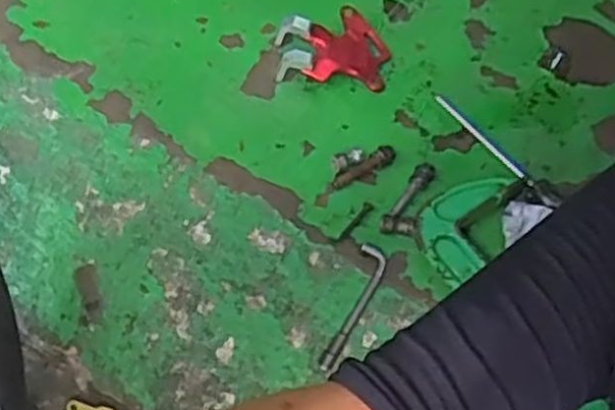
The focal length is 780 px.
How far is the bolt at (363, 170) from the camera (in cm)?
73.5
